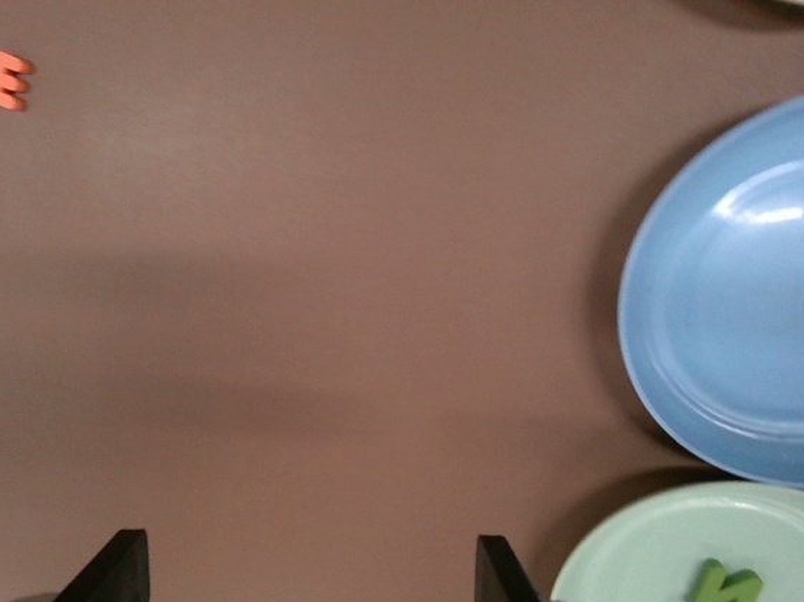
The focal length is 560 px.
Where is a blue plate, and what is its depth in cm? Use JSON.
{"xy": [712, 280], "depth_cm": 29.6}
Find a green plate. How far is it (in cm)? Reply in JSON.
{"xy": [633, 571], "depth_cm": 34.3}
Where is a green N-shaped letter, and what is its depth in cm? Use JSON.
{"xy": [735, 592], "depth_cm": 32.8}
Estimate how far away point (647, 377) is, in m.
0.30
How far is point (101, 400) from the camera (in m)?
0.40
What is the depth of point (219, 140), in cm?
33.6
